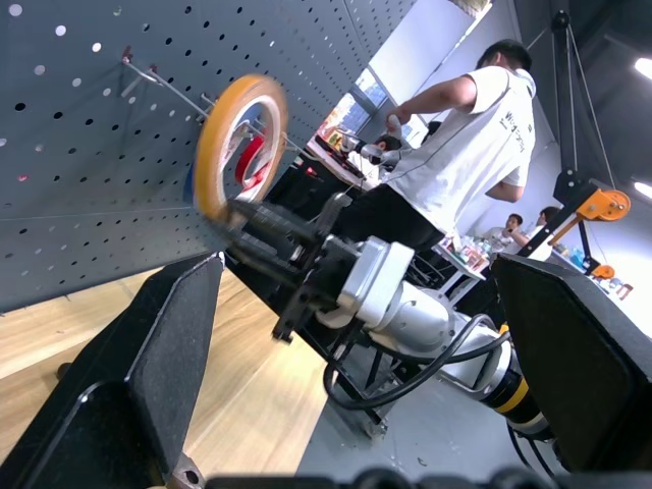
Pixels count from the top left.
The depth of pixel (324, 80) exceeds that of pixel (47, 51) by 353 mm.
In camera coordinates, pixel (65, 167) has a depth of 278 mm.
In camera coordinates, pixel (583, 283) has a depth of 78 mm.
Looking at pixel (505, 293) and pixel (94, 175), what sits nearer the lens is pixel (505, 293).
